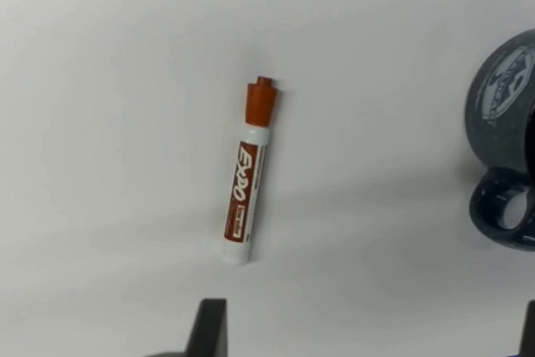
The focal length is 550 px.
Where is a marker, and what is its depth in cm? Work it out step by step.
Location: (261, 92)
Edge pixels: (234, 263), (264, 77)
Size in pixels = sqrt((264 - 234)^2 + (263 - 77)^2) = 188 px
Physical size: about 12.2 cm
Depth = focal length * physical size / size in pixels = 550 * 12.2 / 188 = 35.7 cm
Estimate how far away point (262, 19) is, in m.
0.324
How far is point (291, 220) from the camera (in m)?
0.371
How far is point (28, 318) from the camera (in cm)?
38.4
